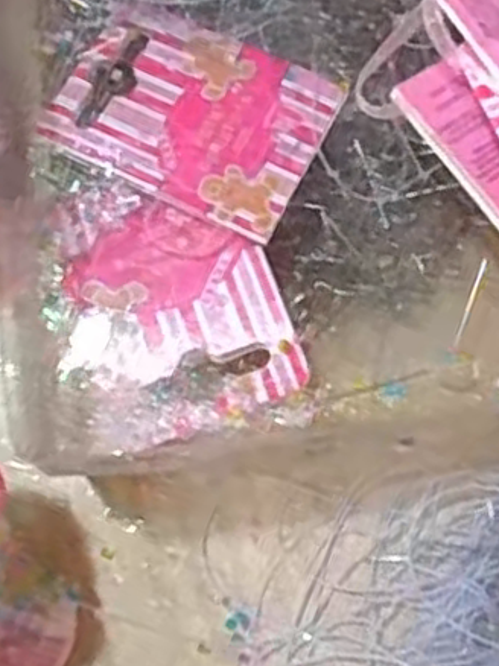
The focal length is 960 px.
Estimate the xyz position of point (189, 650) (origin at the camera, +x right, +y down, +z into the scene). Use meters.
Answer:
(-0.013, 0.068, 0.215)

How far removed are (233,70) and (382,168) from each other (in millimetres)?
42

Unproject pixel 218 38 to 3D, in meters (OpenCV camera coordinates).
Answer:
(-0.007, -0.069, 0.219)

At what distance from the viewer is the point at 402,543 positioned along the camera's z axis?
21.7 cm

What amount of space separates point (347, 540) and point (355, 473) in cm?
1.5

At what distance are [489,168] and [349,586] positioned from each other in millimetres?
96

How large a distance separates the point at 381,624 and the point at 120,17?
0.150 m

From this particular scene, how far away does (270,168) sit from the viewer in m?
0.210

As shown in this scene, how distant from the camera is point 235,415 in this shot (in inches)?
7.85

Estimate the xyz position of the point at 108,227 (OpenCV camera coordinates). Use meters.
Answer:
(-0.031, -0.024, 0.213)

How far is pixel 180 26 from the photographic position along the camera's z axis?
221mm

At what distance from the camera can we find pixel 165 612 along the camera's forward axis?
217mm

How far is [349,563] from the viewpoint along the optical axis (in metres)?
0.217

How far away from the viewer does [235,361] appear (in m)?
0.203

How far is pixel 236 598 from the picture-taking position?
0.712ft

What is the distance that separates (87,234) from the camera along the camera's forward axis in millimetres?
212

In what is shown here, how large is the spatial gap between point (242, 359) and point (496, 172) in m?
0.068
